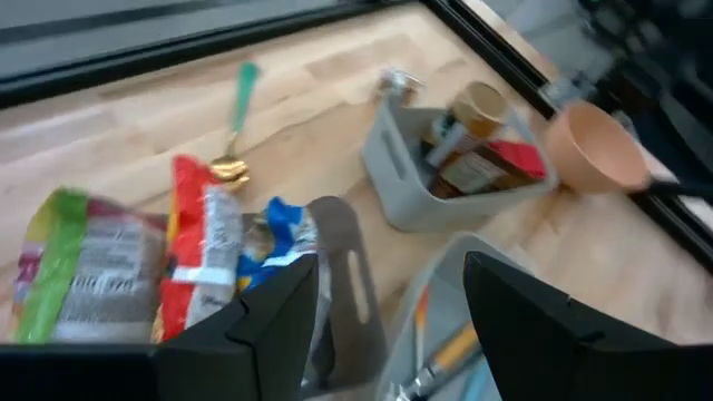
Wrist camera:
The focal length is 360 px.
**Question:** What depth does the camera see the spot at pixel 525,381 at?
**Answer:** Close to 0.07m.

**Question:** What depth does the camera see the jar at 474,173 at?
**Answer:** Close to 0.37m.

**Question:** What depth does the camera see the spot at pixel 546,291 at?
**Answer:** Close to 0.08m.

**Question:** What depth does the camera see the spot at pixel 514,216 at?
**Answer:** Close to 0.47m.

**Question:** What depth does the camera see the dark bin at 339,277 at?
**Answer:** Close to 0.30m.

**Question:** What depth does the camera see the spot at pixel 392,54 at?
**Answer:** Close to 0.56m.

